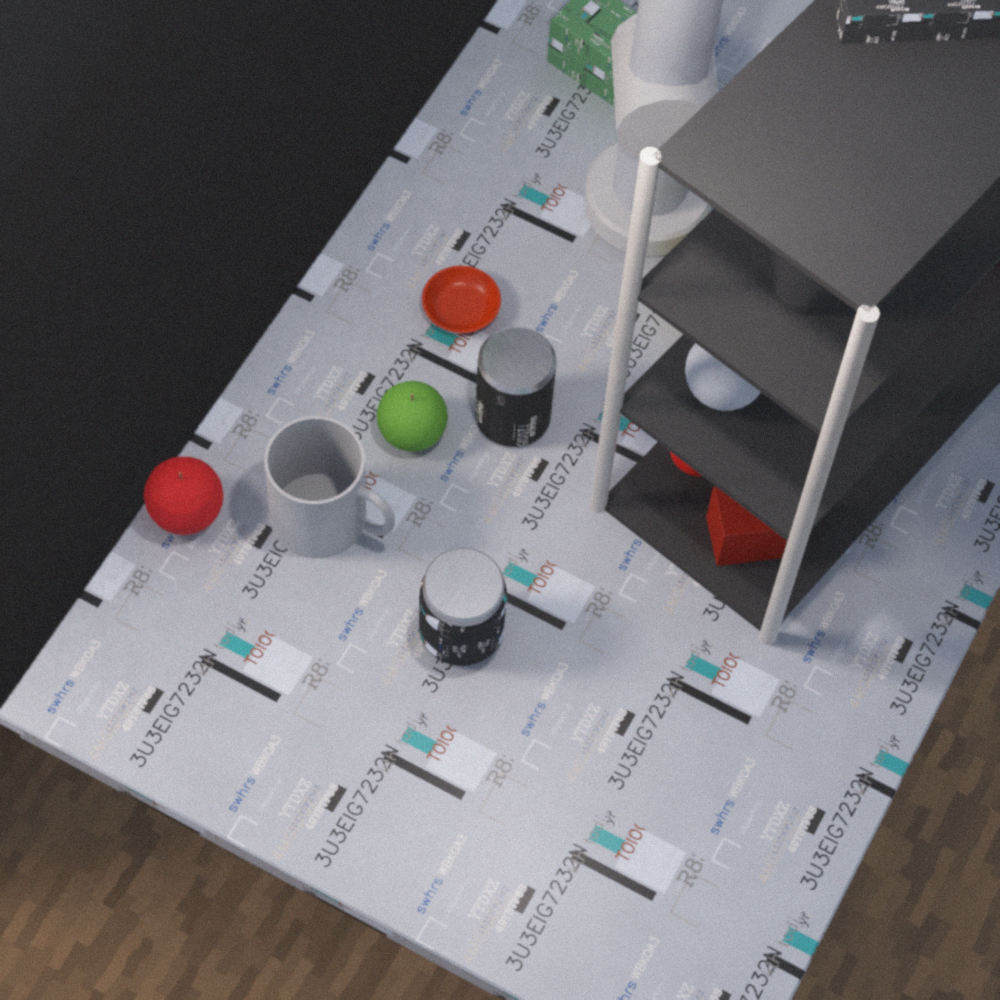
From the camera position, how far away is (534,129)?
102.25 inches

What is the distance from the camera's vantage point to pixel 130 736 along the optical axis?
2.267 meters

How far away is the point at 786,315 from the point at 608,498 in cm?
39.4

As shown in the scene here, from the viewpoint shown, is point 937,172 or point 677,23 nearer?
point 937,172

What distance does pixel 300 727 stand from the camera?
227.7cm

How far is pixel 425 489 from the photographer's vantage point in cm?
239.6

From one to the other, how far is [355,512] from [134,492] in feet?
3.212

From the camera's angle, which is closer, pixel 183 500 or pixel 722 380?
pixel 722 380

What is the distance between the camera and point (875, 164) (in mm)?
1894

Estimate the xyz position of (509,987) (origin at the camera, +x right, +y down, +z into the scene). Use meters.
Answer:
(0.008, 0.423, 2.171)

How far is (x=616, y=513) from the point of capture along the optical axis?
7.815 feet

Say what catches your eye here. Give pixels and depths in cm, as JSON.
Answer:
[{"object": "jar", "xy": [462, 607], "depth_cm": 222.9}, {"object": "can", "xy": [515, 386], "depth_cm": 232.5}]

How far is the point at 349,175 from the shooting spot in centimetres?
344.2

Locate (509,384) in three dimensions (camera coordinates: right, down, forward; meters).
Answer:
(0.009, -0.107, 2.326)

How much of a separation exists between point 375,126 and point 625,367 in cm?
138.4

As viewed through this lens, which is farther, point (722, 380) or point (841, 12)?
point (722, 380)

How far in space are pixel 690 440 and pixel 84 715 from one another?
0.604 meters

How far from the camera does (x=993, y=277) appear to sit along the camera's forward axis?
2.298 metres
